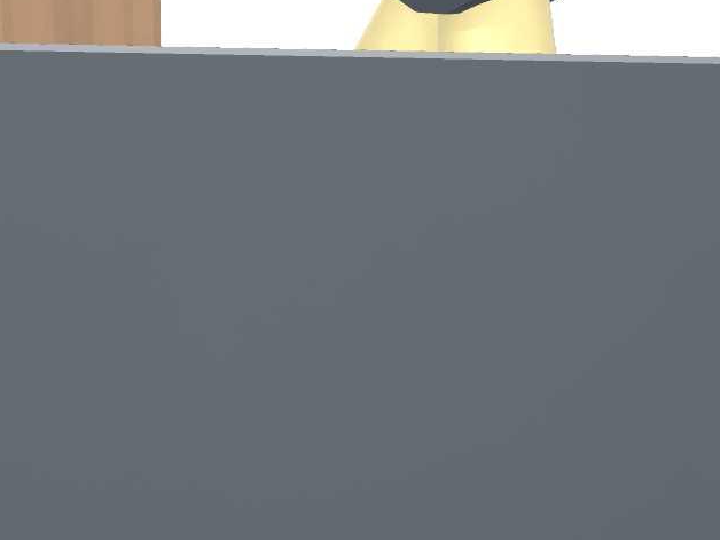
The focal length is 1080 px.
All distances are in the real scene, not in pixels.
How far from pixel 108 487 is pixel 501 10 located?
50.9 centimetres

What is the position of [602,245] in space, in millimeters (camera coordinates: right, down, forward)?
(58, -6, 263)

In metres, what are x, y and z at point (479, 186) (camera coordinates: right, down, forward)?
(0.028, -0.020, 0.255)

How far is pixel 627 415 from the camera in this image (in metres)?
0.276

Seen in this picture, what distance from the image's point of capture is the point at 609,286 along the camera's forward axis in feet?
0.872

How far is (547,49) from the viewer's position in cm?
71.7

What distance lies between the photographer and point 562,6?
1281 mm

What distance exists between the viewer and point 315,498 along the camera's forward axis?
0.898 feet

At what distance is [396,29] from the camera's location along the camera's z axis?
2.451ft

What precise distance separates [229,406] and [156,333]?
26mm

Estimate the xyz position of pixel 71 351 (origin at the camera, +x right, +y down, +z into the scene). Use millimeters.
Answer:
(-69, 19, 257)

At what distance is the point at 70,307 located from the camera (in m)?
0.254

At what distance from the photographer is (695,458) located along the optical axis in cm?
28.1

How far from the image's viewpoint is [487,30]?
70.2 cm
